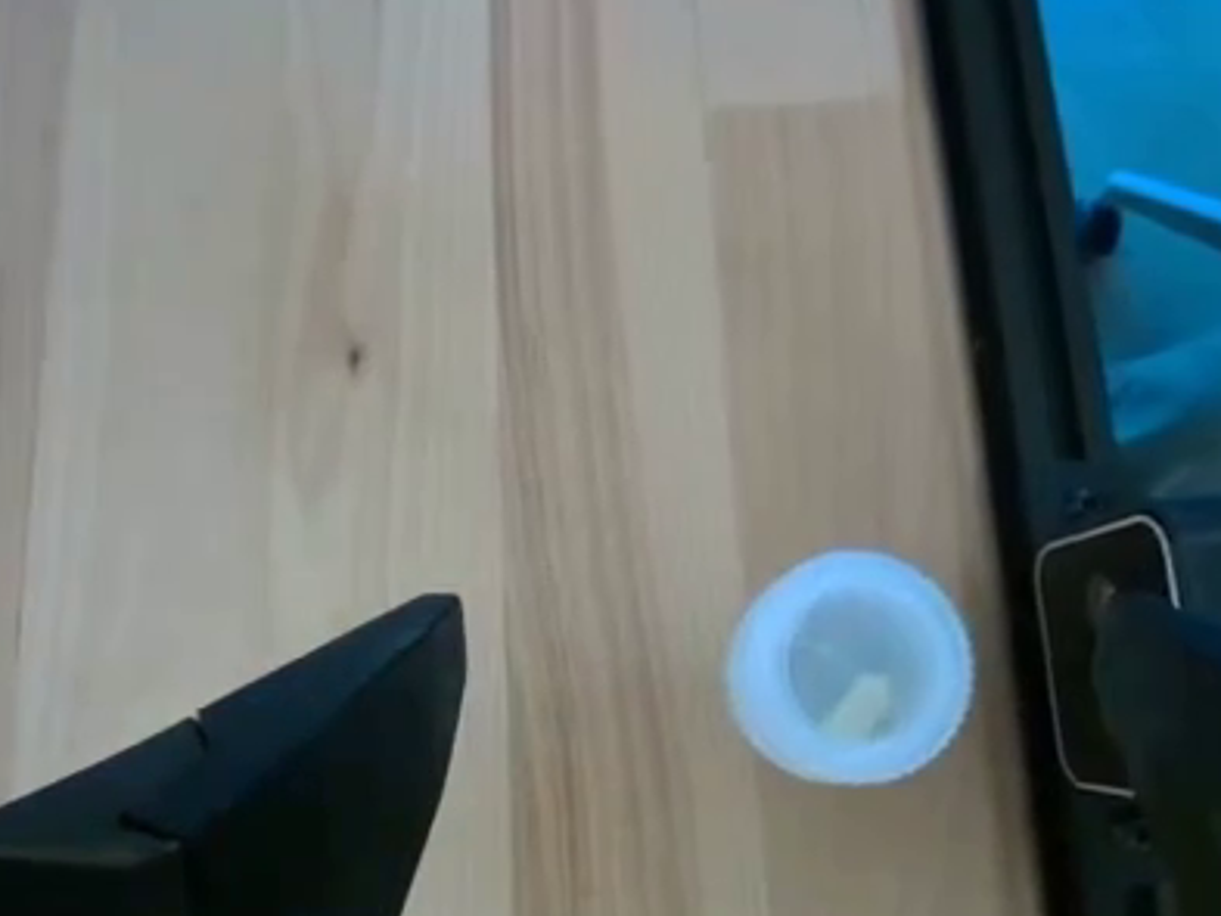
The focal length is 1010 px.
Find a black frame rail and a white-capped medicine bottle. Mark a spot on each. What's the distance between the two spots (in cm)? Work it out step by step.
Black frame rail: at (1005, 380), depth ≈ 21.2 cm
White-capped medicine bottle: at (849, 669), depth ≈ 13.9 cm
Gap across the image ≈ 6.5 cm
Depth gap = 21.2 − 13.9 = 7.3 cm
Total distance = √(gap across the image² + depth gap²) = √(6.5² + 7.3²) = 9.8 cm
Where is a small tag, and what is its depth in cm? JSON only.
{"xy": [1073, 641], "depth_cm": 17.4}
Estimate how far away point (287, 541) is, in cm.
20.3
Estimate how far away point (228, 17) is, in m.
0.234
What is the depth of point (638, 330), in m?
0.216
